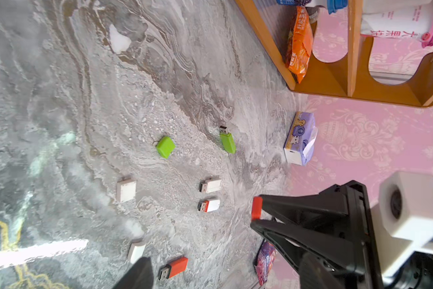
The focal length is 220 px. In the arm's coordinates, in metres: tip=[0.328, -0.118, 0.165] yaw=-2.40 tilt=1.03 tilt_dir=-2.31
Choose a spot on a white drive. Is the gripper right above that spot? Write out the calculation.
White drive: at (210, 185)
Going straight down, the gripper lands at: (55, 169)
Error right in the image: about 0.182 m
Error up in the image: about -0.112 m
Image right, in the arm's axes = (cos(yaw), sin(yaw)) = (cos(-2.40), sin(-2.40)) = (-0.737, -0.675)
Image up, in the arm's axes = (-sin(yaw), cos(yaw)) = (0.675, -0.737)
Move = error right * image right + error up * image up = 0.182 * (-0.737, -0.675) + (-0.112) * (0.675, -0.737) = (-0.210, -0.040) m
New position = tip + move = (0.328, -0.118) + (-0.210, -0.040) = (0.118, -0.158) m
Distance to move = sqrt((-0.210)^2 + (-0.040)^2) = 0.214 m
Lined up (within 0.02 m)? 0.214 >= 0.02, so no
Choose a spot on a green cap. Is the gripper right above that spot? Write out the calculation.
Green cap: at (165, 147)
Going straight down, the gripper lands at: (55, 169)
Error right in the image: about 0.101 m
Error up in the image: about -0.020 m (measured in the arm's xy plane; from this camera angle, the point appears above the landing spot)
Image right, in the arm's axes = (cos(yaw), sin(yaw)) = (cos(-2.40), sin(-2.40)) = (-0.737, -0.675)
Image up, in the arm's axes = (-sin(yaw), cos(yaw)) = (0.675, -0.737)
Move = error right * image right + error up * image up = 0.101 * (-0.737, -0.675) + (-0.020) * (0.675, -0.737) = (-0.088, -0.053) m
New position = tip + move = (0.328, -0.118) + (-0.088, -0.053) = (0.240, -0.171) m
Distance to move = sqrt((-0.088)^2 + (-0.053)^2) = 0.103 m
Lined up (within 0.02 m)? 0.103 >= 0.02, so no
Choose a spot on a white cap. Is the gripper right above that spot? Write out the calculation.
White cap: at (126, 190)
Going straight down, the gripper lands at: (55, 169)
Error right in the image: about 0.046 m
Error up in the image: about -0.043 m
Image right, in the arm's axes = (cos(yaw), sin(yaw)) = (cos(-2.40), sin(-2.40)) = (-0.737, -0.675)
Image up, in the arm's axes = (-sin(yaw), cos(yaw)) = (0.675, -0.737)
Move = error right * image right + error up * image up = 0.046 * (-0.737, -0.675) + (-0.043) * (0.675, -0.737) = (-0.063, 0.001) m
New position = tip + move = (0.328, -0.118) + (-0.063, 0.001) = (0.265, -0.117) m
Distance to move = sqrt((-0.063)^2 + 0.001^2) = 0.063 m
Lined up (within 0.02 m)? 0.063 >= 0.02, so no
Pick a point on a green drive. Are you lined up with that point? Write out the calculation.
Green drive: at (228, 142)
Going straight down, the gripper lands at: (55, 169)
Error right in the image: about 0.223 m
Error up in the image: about -0.056 m (measured in the arm's xy plane; from this camera angle, the point appears above the landing spot)
Image right, in the arm's axes = (cos(yaw), sin(yaw)) = (cos(-2.40), sin(-2.40)) = (-0.737, -0.675)
Image up, in the arm's axes = (-sin(yaw), cos(yaw)) = (0.675, -0.737)
Move = error right * image right + error up * image up = 0.223 * (-0.737, -0.675) + (-0.056) * (0.675, -0.737) = (-0.202, -0.109) m
New position = tip + move = (0.328, -0.118) + (-0.202, -0.109) = (0.126, -0.227) m
Distance to move = sqrt((-0.202)^2 + (-0.109)^2) = 0.230 m
Lined up (within 0.02 m)? 0.230 >= 0.02, so no
